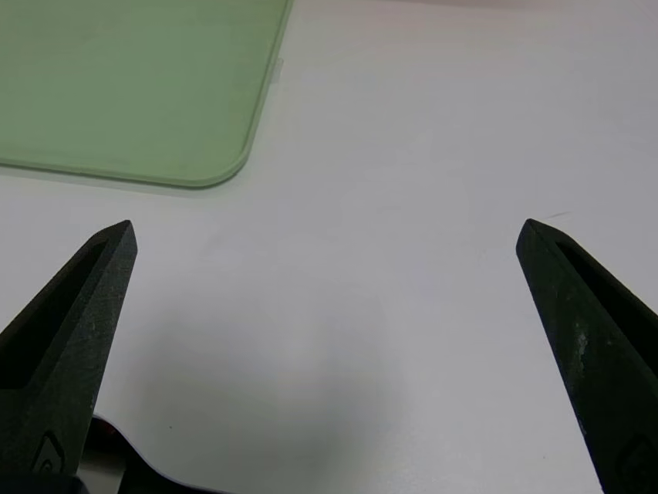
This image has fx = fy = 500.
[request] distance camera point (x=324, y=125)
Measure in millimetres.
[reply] 353
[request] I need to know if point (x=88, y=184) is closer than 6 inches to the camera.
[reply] no
